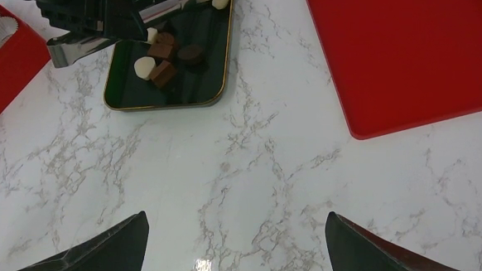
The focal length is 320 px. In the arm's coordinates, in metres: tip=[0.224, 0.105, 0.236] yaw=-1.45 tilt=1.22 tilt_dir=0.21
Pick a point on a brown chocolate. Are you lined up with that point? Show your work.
Brown chocolate: pixel (163, 73)
Spot straight below the gripper: (286, 262)
Error right in the picture ~ -0.154 m
Error up in the picture ~ 0.259 m
Picture right, in the arm's axes = (cos(yaw), sin(yaw)) = (cos(-1.45), sin(-1.45)) = (0.121, -0.993)
Picture up, in the arm's axes = (-sin(yaw), cos(yaw)) = (0.993, 0.121)
Move = error right * picture right + error up * picture up = -0.154 * (0.121, -0.993) + 0.259 * (0.993, 0.121) = (0.239, 0.184) m
Goal = tip + move = (0.224, 0.105) + (0.239, 0.184) = (0.463, 0.289) m
Length of the move = sqrt(0.239**2 + 0.184**2) = 0.302 m
Lined up (within 0.02 m)? 0.302 >= 0.02, so no
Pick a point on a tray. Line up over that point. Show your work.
Tray: pixel (196, 85)
Spot straight below the gripper: (286, 262)
Error right in the picture ~ -0.110 m
Error up in the picture ~ 0.244 m
Picture right, in the arm's axes = (cos(yaw), sin(yaw)) = (cos(-1.45), sin(-1.45)) = (0.121, -0.993)
Picture up, in the arm's axes = (-sin(yaw), cos(yaw)) = (0.993, 0.121)
Move = error right * picture right + error up * picture up = -0.110 * (0.121, -0.993) + 0.244 * (0.993, 0.121) = (0.229, 0.139) m
Goal = tip + move = (0.224, 0.105) + (0.229, 0.139) = (0.453, 0.244) m
Length of the move = sqrt(0.229**2 + 0.139**2) = 0.268 m
Lined up already (within 0.02 m)? 0.268 >= 0.02, so no
